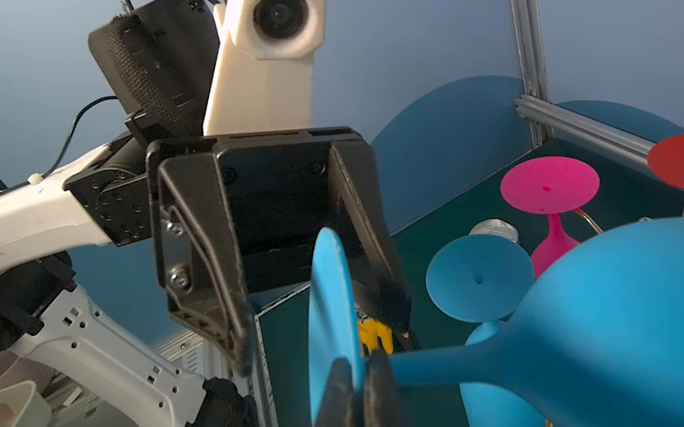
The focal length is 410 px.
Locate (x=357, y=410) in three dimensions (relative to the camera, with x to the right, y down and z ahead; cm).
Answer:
(0.3, 3.3, 8.3)

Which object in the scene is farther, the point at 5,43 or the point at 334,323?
the point at 5,43

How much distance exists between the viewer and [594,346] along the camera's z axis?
0.112 metres

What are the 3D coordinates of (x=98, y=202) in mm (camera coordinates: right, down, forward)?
(-182, -11, 316)

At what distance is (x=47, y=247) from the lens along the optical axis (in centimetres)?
36.7

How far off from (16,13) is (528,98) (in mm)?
902

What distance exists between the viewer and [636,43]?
60.3 centimetres

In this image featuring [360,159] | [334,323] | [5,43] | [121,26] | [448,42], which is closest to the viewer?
[334,323]

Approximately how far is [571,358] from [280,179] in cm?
12.3

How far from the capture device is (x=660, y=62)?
1.918 feet

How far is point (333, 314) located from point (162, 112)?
0.190m

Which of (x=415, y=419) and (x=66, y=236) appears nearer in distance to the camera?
(x=66, y=236)

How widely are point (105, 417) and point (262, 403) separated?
0.304 metres

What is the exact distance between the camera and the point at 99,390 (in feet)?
1.572

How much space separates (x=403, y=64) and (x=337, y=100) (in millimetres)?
143

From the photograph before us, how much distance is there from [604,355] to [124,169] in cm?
28.9

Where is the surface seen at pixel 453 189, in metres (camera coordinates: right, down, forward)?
(0.247, -0.058, 0.919)

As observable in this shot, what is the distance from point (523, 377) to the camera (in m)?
0.123

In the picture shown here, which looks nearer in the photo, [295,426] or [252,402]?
[295,426]

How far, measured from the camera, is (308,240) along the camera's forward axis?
201mm

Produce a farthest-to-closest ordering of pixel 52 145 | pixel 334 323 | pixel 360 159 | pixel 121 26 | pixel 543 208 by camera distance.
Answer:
1. pixel 52 145
2. pixel 543 208
3. pixel 121 26
4. pixel 360 159
5. pixel 334 323

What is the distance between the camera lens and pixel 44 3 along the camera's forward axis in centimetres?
54.8

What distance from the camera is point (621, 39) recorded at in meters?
0.624
